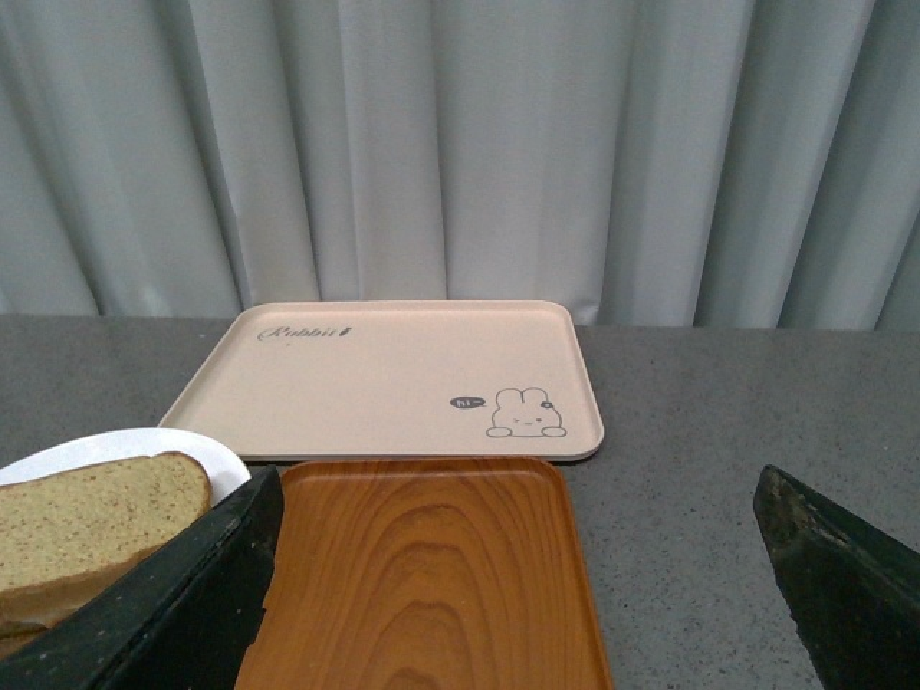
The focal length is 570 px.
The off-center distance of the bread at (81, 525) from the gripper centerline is 224 millimeters left.
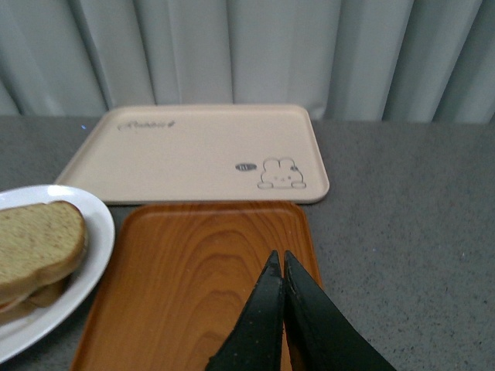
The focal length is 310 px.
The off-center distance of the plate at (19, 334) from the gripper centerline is 197 millimeters left.
